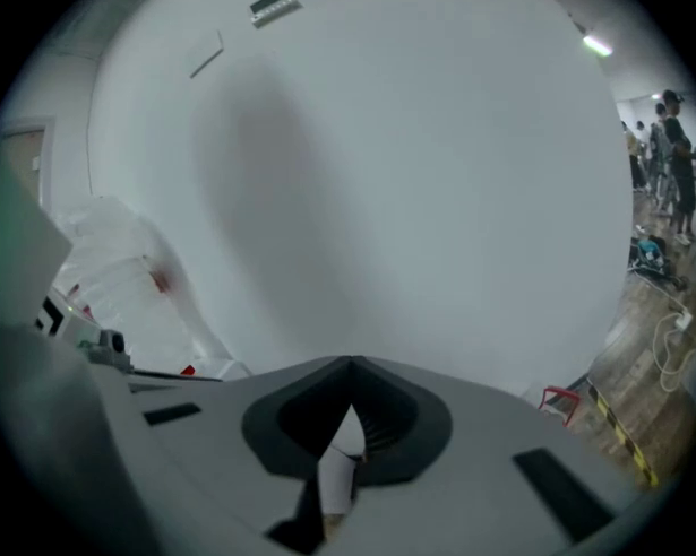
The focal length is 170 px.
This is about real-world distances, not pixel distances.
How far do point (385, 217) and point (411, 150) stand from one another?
0.315 feet

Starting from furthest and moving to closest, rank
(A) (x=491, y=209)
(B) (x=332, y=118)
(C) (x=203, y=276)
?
(C) (x=203, y=276)
(A) (x=491, y=209)
(B) (x=332, y=118)

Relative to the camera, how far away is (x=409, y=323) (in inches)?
10.74

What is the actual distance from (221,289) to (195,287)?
85 millimetres

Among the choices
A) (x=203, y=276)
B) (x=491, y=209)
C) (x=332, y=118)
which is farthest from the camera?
(x=203, y=276)

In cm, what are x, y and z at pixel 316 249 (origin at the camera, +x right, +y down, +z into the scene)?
(-4.7, -4.2, 24.5)

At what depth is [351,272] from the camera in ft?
0.832

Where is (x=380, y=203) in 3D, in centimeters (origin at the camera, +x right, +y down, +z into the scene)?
(4.4, -9.8, 21.3)

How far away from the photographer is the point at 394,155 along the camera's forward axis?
0.612 ft

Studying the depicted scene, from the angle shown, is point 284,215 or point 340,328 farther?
point 340,328

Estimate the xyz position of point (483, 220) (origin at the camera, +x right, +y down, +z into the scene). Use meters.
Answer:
(0.197, -0.082, 0.202)

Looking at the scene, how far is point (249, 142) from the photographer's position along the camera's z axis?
0.624 ft

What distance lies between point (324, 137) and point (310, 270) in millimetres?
192

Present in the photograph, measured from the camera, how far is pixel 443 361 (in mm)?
298

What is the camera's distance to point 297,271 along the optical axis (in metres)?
0.263

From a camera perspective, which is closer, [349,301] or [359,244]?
[359,244]

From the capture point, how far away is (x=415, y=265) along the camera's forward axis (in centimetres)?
23.9

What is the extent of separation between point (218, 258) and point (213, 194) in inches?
4.46

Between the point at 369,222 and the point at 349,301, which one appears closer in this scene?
the point at 369,222

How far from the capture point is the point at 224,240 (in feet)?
0.834

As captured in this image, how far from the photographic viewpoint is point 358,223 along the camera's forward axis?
0.226m

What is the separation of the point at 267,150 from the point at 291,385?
0.278 m
